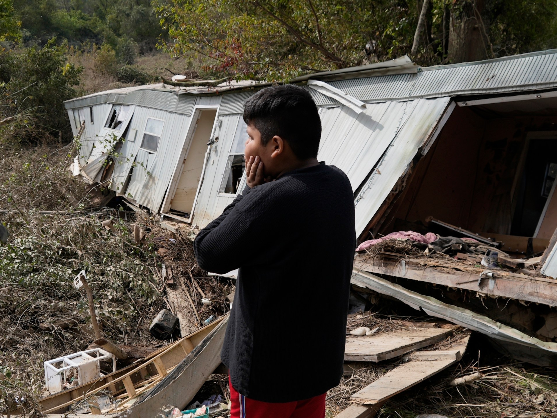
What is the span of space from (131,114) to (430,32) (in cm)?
806

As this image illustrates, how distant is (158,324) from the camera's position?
6969 millimetres

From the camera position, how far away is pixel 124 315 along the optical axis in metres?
7.03

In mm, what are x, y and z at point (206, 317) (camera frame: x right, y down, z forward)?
(-1032, 1573, 7400)

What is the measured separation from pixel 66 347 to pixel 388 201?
4330 millimetres

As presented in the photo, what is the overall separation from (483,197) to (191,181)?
622 centimetres

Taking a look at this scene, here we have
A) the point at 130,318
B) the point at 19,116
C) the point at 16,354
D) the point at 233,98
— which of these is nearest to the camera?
the point at 16,354

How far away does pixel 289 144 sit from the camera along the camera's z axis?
1891mm

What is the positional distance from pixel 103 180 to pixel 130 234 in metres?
5.65

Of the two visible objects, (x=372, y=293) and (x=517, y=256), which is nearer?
(x=372, y=293)

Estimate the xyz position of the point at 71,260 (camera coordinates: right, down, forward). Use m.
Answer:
(-3.04, 0.75, 7.54)

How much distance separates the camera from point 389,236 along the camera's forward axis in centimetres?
623

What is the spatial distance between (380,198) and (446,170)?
2.80m

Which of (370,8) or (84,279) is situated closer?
(84,279)

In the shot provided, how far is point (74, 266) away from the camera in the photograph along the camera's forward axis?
24.4 ft

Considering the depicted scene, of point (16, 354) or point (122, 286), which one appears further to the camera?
point (122, 286)

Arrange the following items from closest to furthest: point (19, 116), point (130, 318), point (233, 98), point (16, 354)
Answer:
point (16, 354), point (130, 318), point (233, 98), point (19, 116)

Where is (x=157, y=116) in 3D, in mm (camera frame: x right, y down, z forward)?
(-2969, -2265, 12607)

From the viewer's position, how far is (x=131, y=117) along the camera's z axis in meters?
13.9

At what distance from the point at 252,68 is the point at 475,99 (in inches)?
303

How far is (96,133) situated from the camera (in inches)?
636

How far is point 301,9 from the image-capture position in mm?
13009

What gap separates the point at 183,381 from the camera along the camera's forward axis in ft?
15.4
